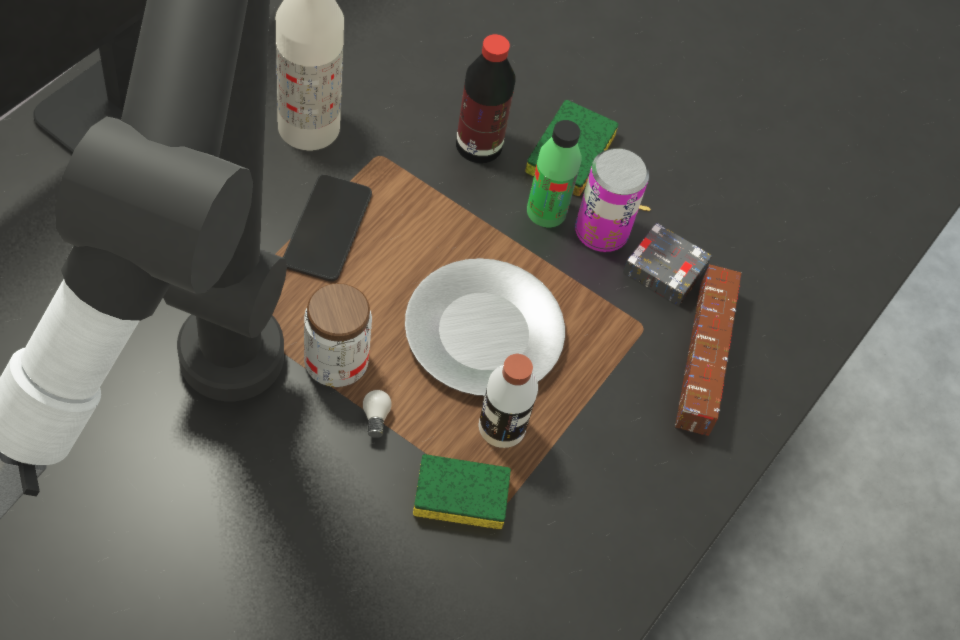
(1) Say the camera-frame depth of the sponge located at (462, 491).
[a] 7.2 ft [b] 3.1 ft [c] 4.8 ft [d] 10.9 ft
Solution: c
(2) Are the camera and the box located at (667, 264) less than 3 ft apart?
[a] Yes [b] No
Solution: b
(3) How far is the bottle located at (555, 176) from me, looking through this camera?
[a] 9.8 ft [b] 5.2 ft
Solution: b
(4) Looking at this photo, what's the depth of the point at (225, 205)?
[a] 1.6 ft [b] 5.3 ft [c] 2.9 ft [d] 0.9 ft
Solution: c
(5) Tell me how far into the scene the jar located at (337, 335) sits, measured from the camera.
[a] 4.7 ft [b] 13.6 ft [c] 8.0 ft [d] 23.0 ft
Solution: a
